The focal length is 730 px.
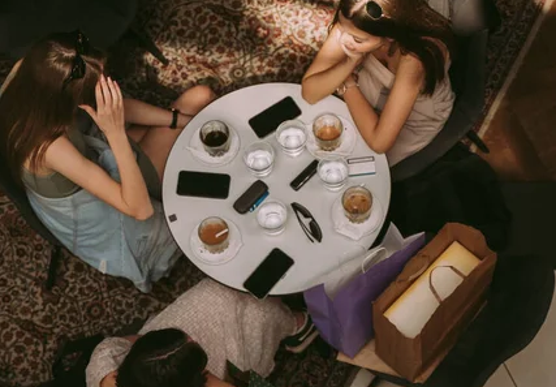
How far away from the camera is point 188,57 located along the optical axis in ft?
12.0

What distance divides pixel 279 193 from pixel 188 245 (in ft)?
1.24

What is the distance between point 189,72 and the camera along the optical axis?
362 cm

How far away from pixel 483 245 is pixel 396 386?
1015mm

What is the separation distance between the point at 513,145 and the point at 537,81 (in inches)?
14.5

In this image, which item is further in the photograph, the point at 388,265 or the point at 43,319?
the point at 43,319

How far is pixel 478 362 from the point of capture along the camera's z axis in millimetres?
2436

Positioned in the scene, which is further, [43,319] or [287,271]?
[43,319]

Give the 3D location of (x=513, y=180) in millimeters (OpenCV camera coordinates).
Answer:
(1110, -62, 3443)

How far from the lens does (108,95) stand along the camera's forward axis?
2476 millimetres

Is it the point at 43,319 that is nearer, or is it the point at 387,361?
the point at 387,361

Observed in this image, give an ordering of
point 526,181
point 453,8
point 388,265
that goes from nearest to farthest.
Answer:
point 388,265
point 453,8
point 526,181

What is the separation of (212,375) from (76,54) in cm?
117

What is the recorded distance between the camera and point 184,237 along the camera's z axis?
2.62 meters

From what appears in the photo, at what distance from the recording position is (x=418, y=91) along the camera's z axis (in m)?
2.62

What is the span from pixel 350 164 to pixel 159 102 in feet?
4.21

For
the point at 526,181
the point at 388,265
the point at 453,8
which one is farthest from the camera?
the point at 526,181

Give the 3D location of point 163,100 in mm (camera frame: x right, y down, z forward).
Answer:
(-567, -458, 3574)

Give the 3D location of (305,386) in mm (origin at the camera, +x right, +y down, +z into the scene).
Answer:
(116, 817, 3116)

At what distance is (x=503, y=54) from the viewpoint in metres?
3.61

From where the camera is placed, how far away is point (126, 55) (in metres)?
3.63

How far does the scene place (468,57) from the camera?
2.70 metres

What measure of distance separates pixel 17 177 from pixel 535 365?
2.26 meters
